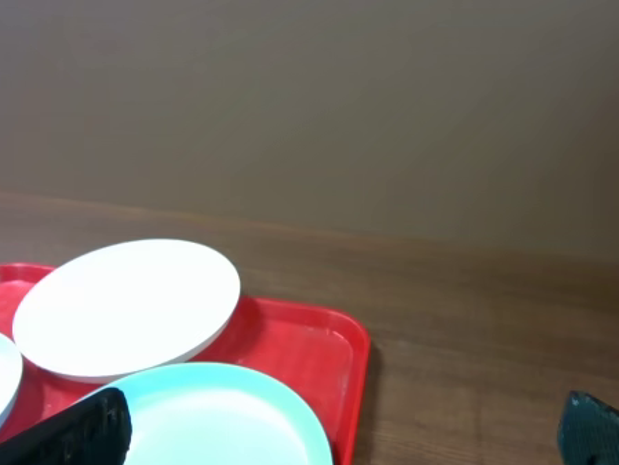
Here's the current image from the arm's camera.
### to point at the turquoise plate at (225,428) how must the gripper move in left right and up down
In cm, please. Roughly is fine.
9 cm to the left, then 18 cm down.

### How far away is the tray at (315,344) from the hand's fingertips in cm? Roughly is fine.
Approximately 32 cm.

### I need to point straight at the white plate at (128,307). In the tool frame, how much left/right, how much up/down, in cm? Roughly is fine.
21 cm to the left, then 16 cm down.

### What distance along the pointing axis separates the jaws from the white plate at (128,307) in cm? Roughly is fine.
Approximately 29 cm.

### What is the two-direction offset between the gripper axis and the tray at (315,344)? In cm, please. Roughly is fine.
3 cm to the left, then 18 cm down.

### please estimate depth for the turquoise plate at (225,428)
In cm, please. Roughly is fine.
Approximately 31 cm.

